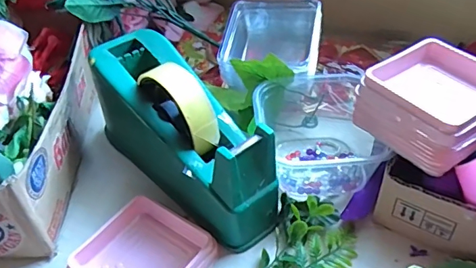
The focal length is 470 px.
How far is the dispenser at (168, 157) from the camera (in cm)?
41.0
